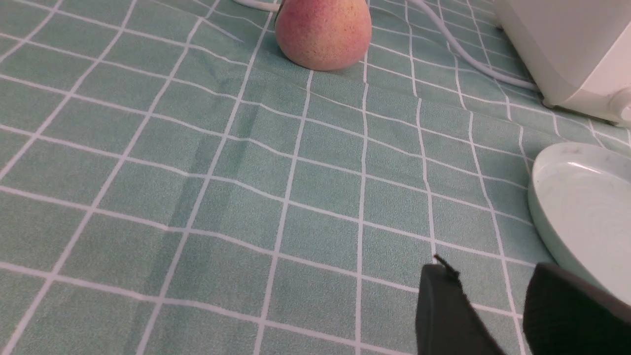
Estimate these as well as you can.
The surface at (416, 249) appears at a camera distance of 26.0 cm.
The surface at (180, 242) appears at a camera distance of 21.2 cm.
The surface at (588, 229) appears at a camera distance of 32.7 cm.
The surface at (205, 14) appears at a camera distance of 35.5 cm.
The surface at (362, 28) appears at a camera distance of 33.5 cm.
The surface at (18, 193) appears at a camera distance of 20.2 cm.
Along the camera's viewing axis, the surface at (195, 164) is 24.9 cm out.
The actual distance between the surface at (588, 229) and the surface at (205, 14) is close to 33.3 cm.
